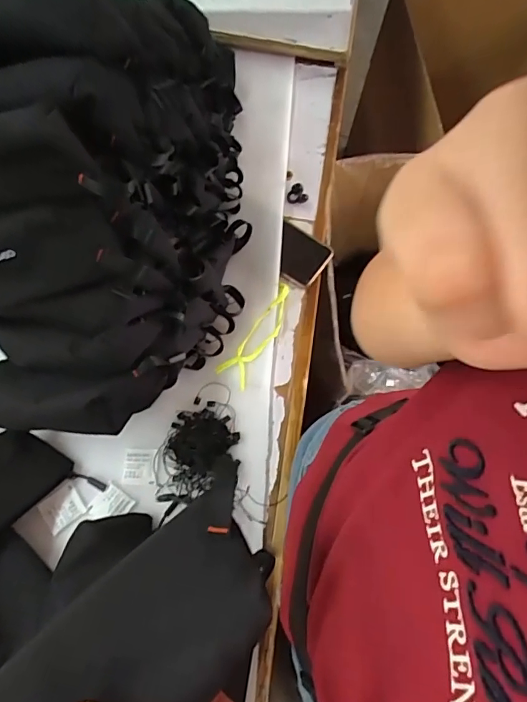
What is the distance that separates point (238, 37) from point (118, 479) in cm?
68.5

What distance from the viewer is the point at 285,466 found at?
1.800 ft

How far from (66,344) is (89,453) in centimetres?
14.7

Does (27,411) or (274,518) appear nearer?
(27,411)

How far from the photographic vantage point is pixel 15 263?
42.6 centimetres

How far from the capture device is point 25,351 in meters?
0.470

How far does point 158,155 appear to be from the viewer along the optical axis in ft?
1.328

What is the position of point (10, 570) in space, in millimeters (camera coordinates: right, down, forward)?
(-250, 217, 453)

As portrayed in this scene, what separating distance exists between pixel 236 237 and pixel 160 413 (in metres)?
0.255

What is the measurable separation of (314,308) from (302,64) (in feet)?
1.396

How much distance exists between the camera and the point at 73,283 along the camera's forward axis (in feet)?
1.457

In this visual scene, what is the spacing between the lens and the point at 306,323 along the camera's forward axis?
622 millimetres

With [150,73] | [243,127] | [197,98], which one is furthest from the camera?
[243,127]

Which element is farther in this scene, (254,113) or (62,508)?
(254,113)

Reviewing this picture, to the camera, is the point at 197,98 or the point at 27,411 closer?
the point at 27,411

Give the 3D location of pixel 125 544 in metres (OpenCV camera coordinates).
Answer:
(-0.140, 0.196, 0.465)

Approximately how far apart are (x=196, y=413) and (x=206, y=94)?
1.230 ft

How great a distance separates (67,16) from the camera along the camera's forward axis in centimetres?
36.4

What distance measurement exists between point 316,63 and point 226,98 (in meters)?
0.220

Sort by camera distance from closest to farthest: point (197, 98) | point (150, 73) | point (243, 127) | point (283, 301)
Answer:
point (150, 73) < point (197, 98) < point (283, 301) < point (243, 127)

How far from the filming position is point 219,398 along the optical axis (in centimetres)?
56.6

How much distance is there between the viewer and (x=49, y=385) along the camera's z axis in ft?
1.491

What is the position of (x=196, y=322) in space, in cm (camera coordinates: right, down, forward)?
(-8.2, -3.5, 55.2)
